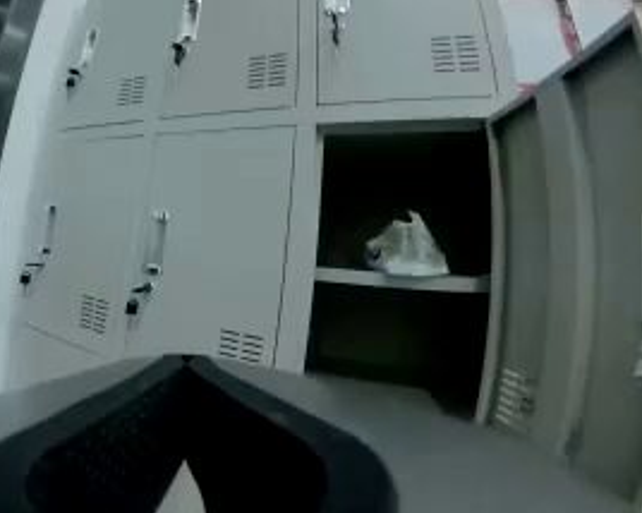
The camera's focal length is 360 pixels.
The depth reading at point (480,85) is 49.0 centimetres.
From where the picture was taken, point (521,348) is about 43.8 centimetres away.
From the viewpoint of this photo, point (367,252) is 63.9 centimetres away.
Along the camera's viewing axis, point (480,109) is 49.0 centimetres out.
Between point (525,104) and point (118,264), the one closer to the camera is point (525,104).
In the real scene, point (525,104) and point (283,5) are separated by 41.8 centimetres, point to point.
